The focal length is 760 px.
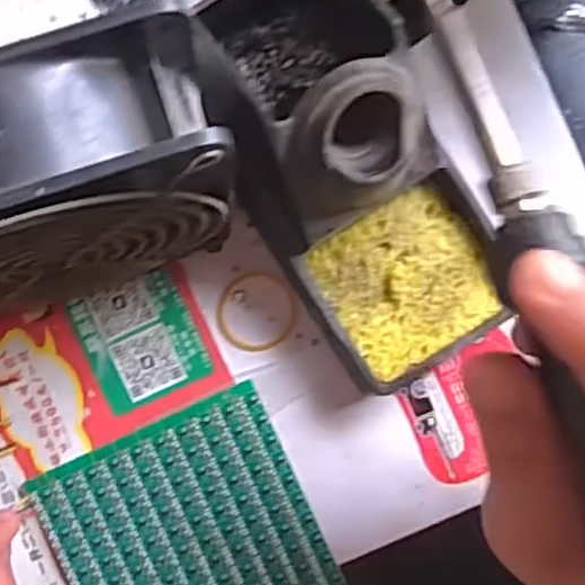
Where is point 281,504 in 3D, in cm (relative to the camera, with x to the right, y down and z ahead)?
(-0.5, 8.2, 29.1)

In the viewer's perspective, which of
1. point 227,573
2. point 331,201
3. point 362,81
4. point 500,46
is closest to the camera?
point 362,81

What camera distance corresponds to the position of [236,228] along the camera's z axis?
0.999ft

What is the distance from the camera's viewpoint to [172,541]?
0.29m

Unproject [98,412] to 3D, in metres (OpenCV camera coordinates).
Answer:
(-0.077, 0.047, 0.292)

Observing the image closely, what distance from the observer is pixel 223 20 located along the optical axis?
0.31m

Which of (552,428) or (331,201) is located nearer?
(552,428)

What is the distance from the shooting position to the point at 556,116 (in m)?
0.33

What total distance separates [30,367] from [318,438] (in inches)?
4.65

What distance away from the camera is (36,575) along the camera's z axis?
11.23 inches

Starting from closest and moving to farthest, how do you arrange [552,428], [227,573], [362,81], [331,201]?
1. [552,428]
2. [362,81]
3. [331,201]
4. [227,573]

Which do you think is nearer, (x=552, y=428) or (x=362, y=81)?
(x=552, y=428)

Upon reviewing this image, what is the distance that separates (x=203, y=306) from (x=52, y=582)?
0.12 m

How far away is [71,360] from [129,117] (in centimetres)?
12.6

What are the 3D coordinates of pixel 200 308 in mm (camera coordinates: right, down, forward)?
(-37, 7, 301)

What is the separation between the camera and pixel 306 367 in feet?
1.01

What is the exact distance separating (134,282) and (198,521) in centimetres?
9.7

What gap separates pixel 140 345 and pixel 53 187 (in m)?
0.12

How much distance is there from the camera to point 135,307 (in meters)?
0.30

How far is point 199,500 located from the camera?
11.40 inches

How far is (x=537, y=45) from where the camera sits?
1.078 ft
